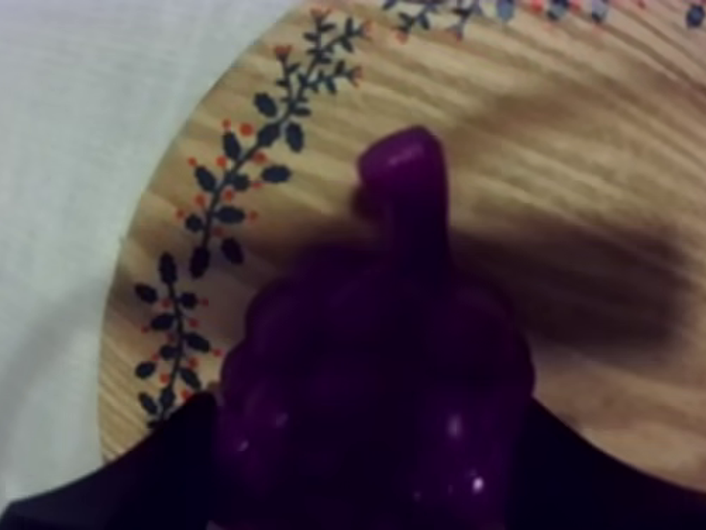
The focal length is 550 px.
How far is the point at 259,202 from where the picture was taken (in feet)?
0.488

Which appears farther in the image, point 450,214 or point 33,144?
point 33,144

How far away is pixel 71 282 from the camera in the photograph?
175 mm

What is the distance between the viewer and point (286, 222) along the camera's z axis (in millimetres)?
148

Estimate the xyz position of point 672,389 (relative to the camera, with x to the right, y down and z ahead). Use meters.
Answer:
(0.093, 0.036, 0.135)

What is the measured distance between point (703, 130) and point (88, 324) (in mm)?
206

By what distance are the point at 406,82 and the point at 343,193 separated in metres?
0.035

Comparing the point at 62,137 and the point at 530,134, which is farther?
the point at 62,137

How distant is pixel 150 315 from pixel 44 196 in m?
0.067

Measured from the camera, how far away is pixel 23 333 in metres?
0.184

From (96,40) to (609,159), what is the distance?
0.168 meters

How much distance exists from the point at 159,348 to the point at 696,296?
0.521 feet

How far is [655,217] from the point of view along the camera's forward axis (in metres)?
0.131

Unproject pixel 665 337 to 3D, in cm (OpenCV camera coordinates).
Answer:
(8.8, 2.0, 13.4)

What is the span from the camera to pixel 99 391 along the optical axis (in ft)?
0.537

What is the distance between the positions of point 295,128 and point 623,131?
0.294 feet

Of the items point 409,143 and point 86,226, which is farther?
point 86,226

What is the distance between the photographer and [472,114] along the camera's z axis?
138mm

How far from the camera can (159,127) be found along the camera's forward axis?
0.161 meters

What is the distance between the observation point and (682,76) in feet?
0.406

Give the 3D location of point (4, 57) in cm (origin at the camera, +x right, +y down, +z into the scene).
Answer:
(-13.9, -8.4, 17.4)
